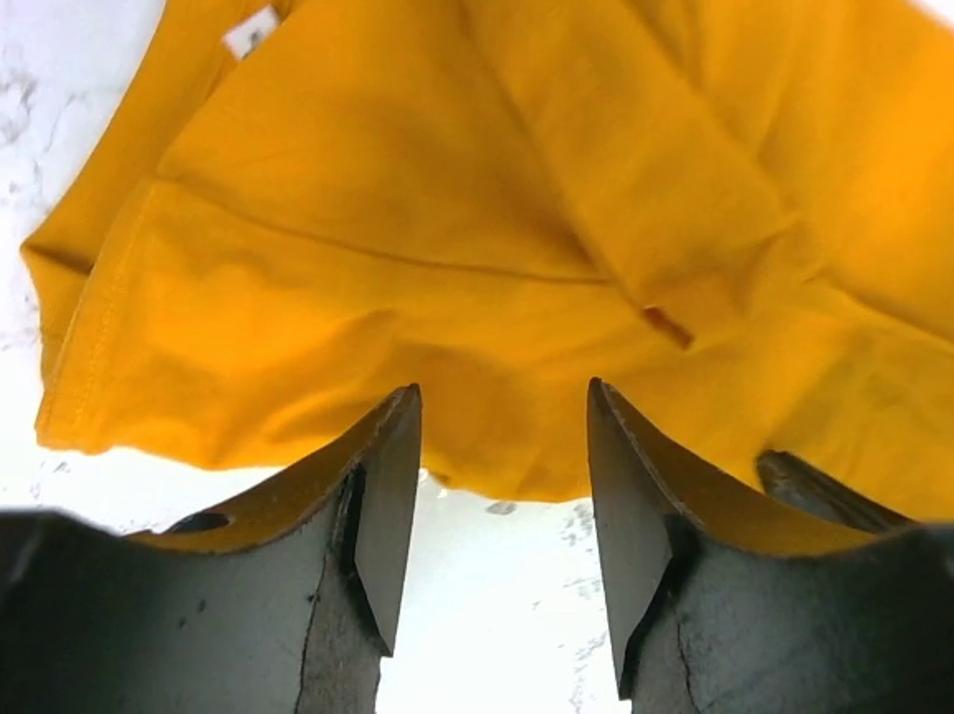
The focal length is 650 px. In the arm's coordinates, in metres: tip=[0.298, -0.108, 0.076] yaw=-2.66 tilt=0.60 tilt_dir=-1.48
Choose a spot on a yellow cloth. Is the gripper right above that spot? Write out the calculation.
Yellow cloth: at (677, 161)
Where the gripper would land: (461, 327)
Gap right in the picture ≈ 0.058 m
Gap up in the picture ≈ 0.049 m
Picture right, in the arm's axes = (cos(yaw), sin(yaw)) = (cos(-2.66), sin(-2.66)) = (-0.886, -0.463)
Picture up, in the arm's axes = (-sin(yaw), cos(yaw)) = (0.463, -0.886)
Move = gap right × picture right + gap up × picture up = 0.058 × (-0.886, -0.463) + 0.049 × (0.463, -0.886) = (-0.029, -0.070) m
Target = tip + move = (0.298, -0.108) + (-0.029, -0.070) = (0.269, -0.178) m
Length of the move = √((-0.029)² + (-0.070)²) = 0.076 m
Lined up (within 0.02 m)? 0.076 ≥ 0.02, so no
